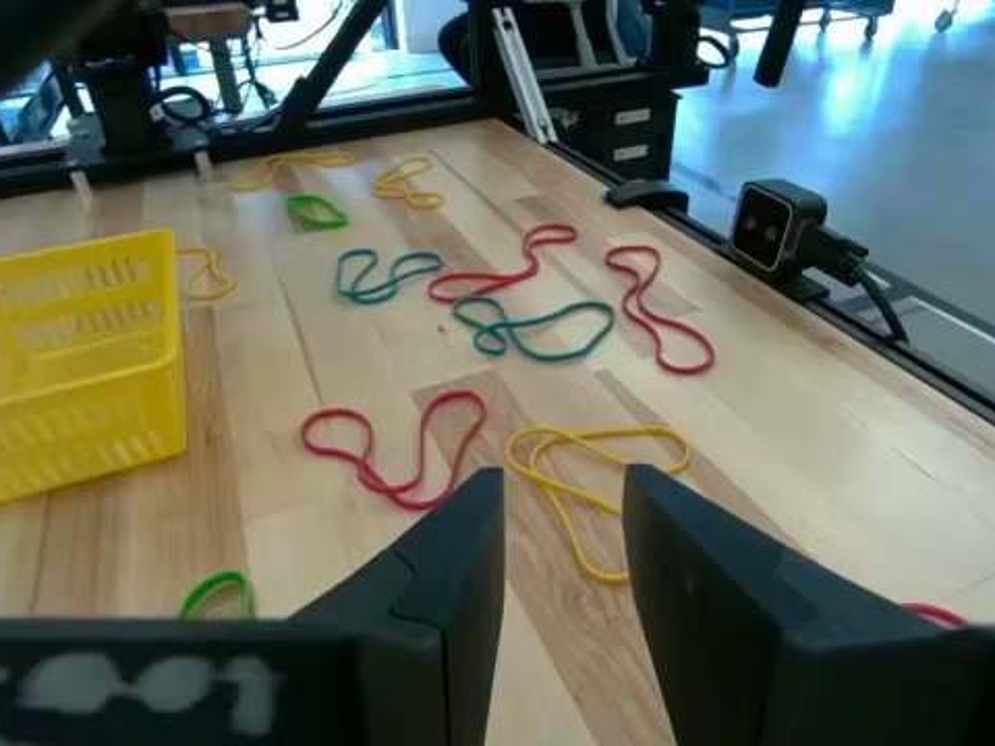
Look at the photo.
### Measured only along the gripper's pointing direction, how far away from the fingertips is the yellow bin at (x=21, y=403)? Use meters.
0.144

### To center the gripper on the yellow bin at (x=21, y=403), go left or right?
left

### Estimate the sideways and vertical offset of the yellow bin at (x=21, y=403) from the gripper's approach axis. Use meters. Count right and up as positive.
-0.201, -0.042

